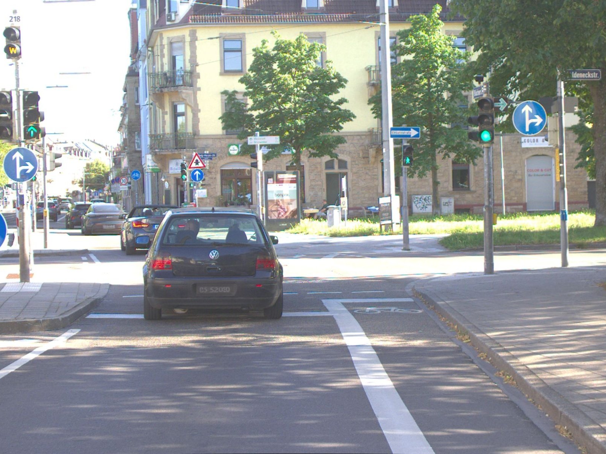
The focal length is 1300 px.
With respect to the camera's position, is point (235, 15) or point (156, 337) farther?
point (235, 15)

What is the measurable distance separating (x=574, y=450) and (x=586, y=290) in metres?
9.91

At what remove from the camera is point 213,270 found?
585 inches

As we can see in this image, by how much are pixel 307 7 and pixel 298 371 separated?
64437 millimetres

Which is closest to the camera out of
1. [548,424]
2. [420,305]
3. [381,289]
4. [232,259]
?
[548,424]

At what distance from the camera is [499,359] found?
12.1 m

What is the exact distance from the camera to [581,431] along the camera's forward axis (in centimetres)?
834

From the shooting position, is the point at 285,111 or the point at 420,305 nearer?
the point at 420,305

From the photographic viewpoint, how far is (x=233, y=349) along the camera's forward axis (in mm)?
12834

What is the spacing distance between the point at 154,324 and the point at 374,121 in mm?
60145

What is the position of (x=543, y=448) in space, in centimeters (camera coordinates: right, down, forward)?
(150, 137, 809)

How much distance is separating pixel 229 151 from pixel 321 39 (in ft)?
47.2

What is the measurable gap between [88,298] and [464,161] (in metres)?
59.2

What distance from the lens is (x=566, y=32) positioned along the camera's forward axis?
19.4 metres

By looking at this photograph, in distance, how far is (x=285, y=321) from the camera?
15578 mm

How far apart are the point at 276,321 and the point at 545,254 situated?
1431 cm

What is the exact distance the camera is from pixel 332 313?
16.8 meters

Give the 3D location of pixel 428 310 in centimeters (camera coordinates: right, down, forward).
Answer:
(165, 109, 1709)

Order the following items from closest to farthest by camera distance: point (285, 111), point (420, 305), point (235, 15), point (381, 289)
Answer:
point (420, 305)
point (381, 289)
point (285, 111)
point (235, 15)

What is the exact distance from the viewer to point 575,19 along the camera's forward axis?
62.7ft

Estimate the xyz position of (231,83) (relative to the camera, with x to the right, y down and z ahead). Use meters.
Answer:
(-4.08, -8.15, 73.82)

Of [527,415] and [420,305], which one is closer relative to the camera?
[527,415]

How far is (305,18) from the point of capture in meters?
73.9
